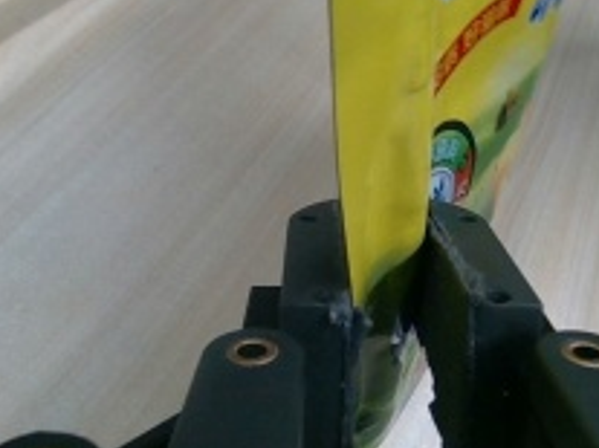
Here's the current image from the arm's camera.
Q: I'd like the distance from the camera to the spot at column 319, row 41. Answer in mm. Digits only.
A: 257
Q: I'd like the distance from the camera to the spot at column 15, row 13. Answer in mm. Digits only.
A: 216
Q: I'd like the distance from the camera to the spot at column 299, row 296. Answer in mm. Digits only.
A: 79
Q: I'd like the distance from the camera to the spot at column 47, row 250. Answer in mm. Digits only.
A: 173
Q: I'd like the distance from the camera to the spot at column 507, row 174. Answer in mm. Digits only.
A: 247
Q: I'd like the distance from the camera to the spot at column 313, row 299. Answer in mm. Digits only.
A: 78
Q: How much distance lies between the spot at column 319, row 41 and the spot at column 299, row 296, point to point, in mm? Digits only.
A: 198
Q: How much distance lies between the spot at column 79, row 85 and the spot at column 313, row 299, point to point, in mm? Digits only.
A: 158
